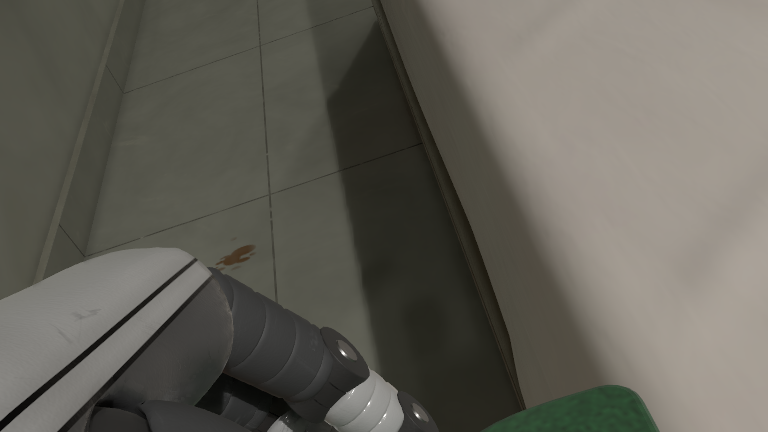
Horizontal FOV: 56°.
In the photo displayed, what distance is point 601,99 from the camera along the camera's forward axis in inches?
18.45

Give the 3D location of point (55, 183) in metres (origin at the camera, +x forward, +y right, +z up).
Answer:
(1.313, -0.596, 0.059)

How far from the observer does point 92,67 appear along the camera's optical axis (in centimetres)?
166.0

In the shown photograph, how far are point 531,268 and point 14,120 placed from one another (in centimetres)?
110.6

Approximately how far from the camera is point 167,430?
8.2 centimetres

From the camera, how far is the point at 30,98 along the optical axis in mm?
1325

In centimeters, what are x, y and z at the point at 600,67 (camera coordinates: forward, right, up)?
(49.5, 14.8, 10.2)

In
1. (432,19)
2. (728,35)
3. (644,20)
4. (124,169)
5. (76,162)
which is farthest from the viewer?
(124,169)

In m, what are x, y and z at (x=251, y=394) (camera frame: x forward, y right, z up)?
(0.167, -0.031, -0.041)

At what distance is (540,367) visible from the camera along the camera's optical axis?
0.483 m

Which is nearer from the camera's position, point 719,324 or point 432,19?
point 719,324

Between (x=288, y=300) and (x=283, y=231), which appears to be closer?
(x=288, y=300)

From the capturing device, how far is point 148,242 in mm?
1283

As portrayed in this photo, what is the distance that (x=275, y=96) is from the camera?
154.1 cm

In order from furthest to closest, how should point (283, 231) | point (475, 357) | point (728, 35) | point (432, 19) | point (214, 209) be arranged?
point (214, 209) > point (283, 231) > point (475, 357) > point (432, 19) > point (728, 35)

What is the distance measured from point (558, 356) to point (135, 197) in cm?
115.5

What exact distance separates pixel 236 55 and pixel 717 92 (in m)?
1.451

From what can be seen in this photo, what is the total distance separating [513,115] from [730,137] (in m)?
0.133

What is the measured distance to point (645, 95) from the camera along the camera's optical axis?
0.459 m

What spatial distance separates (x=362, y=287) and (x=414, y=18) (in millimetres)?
452

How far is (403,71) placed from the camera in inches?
44.16

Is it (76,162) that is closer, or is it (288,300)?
(288,300)

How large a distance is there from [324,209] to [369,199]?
0.079 metres
